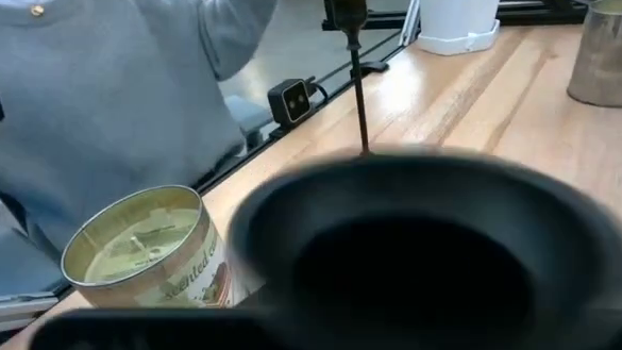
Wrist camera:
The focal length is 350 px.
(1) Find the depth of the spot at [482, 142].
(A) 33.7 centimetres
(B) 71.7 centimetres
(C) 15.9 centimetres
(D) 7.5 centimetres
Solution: (A) 33.7 centimetres
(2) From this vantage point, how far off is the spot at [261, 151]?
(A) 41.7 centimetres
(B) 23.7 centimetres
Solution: (A) 41.7 centimetres
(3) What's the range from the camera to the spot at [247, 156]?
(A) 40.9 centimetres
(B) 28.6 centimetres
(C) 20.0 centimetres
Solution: (A) 40.9 centimetres
